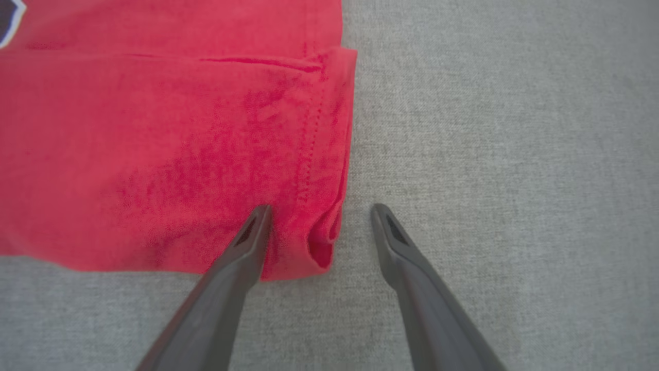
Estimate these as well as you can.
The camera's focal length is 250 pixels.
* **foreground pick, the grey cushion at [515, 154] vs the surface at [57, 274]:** the surface at [57, 274]
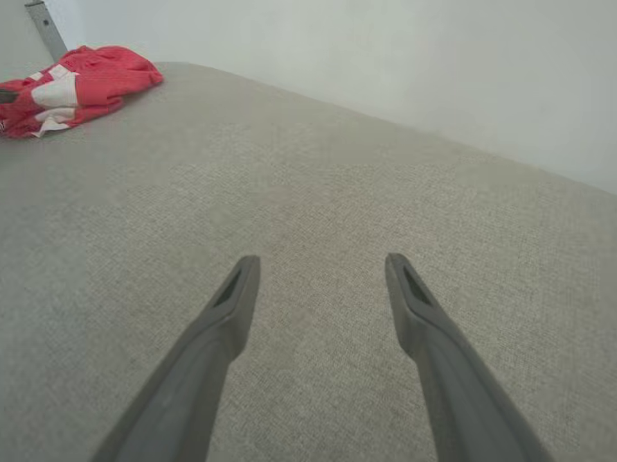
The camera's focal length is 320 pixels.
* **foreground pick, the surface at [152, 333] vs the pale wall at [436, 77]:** the surface at [152, 333]
